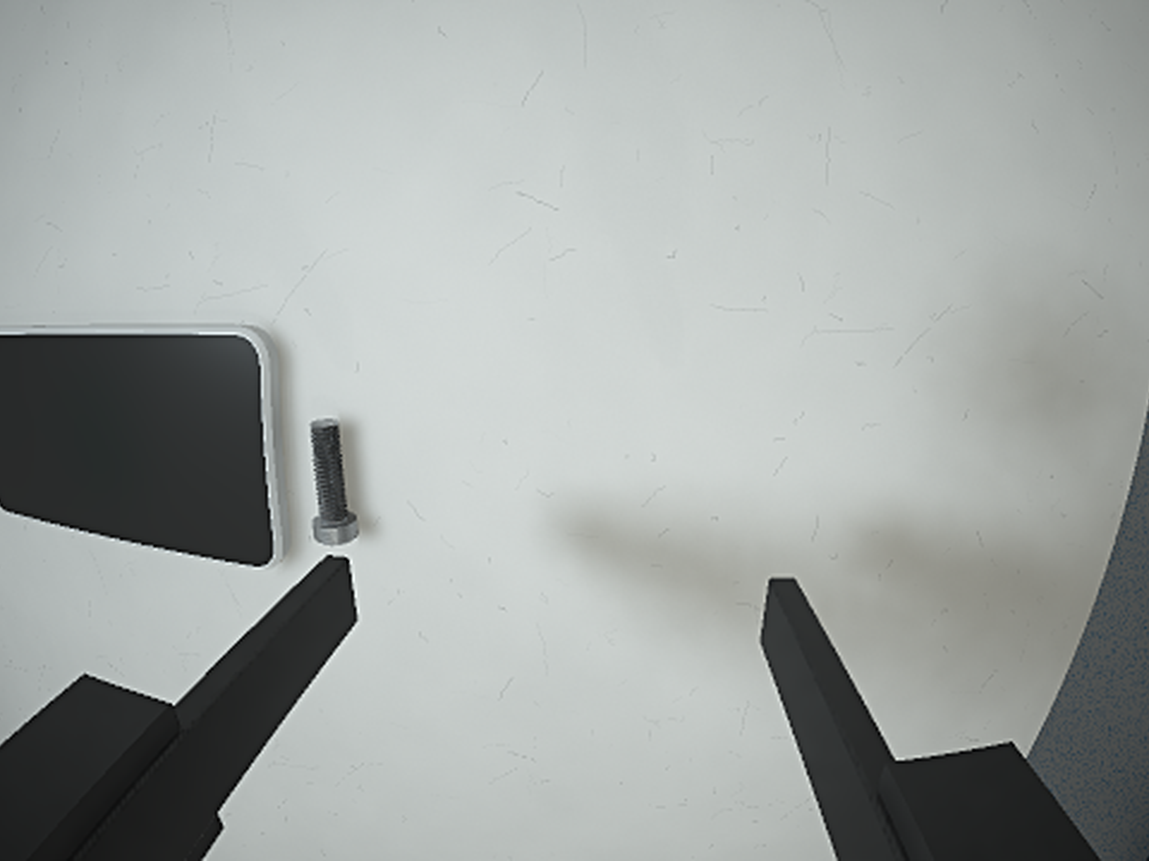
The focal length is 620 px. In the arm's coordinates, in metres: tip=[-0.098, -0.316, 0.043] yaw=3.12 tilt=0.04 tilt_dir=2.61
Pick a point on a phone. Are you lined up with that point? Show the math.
Phone: at (140, 436)
Where the gripper would land: (570, 485)
Offset right in the picture: about -0.126 m
Offset up in the picture: about 0.011 m
Picture right, in the arm's axes = (cos(yaw), sin(yaw)) = (cos(3.12), sin(3.12)) = (-1.000, 0.022)
Picture up, in the arm's axes = (-sin(yaw), cos(yaw)) = (-0.022, -1.000)
Move = offset right * picture right + offset up * picture up = -0.126 * (-1.000, 0.022) + 0.011 * (-0.022, -1.000) = (0.126, -0.014) m
Target = tip + move = (-0.098, -0.316) + (0.126, -0.014) = (0.028, -0.330) m
Length of the move = sqrt(0.126^2 + (-0.014)^2) = 0.127 m
Lined up (within 0.02 m)? 0.127 >= 0.02, so no
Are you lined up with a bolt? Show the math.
Bolt: at (331, 486)
Where the gripper would land: (570, 485)
Offset right in the picture: about -0.061 m
Offset up in the picture: about 0.000 m
Picture right, in the arm's axes = (cos(yaw), sin(yaw)) = (cos(3.12), sin(3.12)) = (-1.000, 0.022)
Picture up, in the arm's axes = (-sin(yaw), cos(yaw)) = (-0.022, -1.000)
Move = offset right * picture right + offset up * picture up = -0.061 * (-1.000, 0.022) + 0.000 * (-0.022, -1.000) = (0.061, -0.001) m
Target = tip + move = (-0.098, -0.316) + (0.061, -0.001) = (-0.037, -0.317) m
Length of the move = sqrt(0.061^2 + (-0.001)^2) = 0.061 m
Lined up (within 0.02 m)? 0.061 >= 0.02, so no
